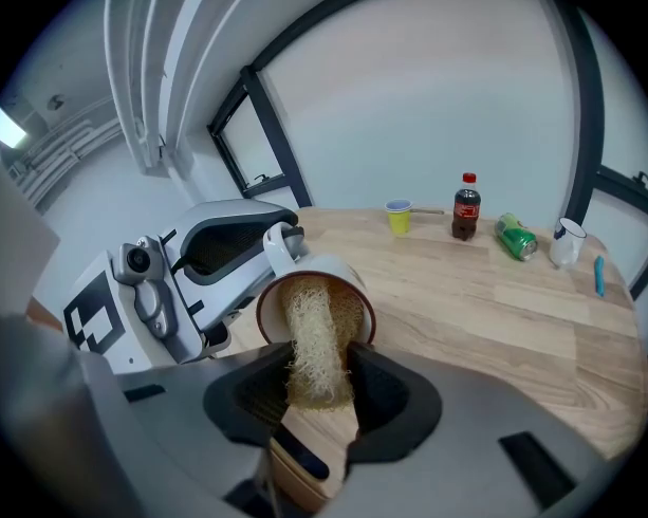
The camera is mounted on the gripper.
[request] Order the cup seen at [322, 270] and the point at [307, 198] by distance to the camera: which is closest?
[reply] The cup seen at [322, 270]
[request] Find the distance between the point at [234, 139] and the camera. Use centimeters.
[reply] 126.0 centimetres
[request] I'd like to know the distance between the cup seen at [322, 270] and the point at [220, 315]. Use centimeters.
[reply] 7.5 centimetres
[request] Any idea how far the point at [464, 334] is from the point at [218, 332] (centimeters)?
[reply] 32.8 centimetres
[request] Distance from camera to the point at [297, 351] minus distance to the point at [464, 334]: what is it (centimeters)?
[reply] -9.4 centimetres
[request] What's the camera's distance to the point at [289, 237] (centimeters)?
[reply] 10.8 centimetres
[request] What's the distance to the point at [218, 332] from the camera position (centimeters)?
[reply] 11.9 centimetres
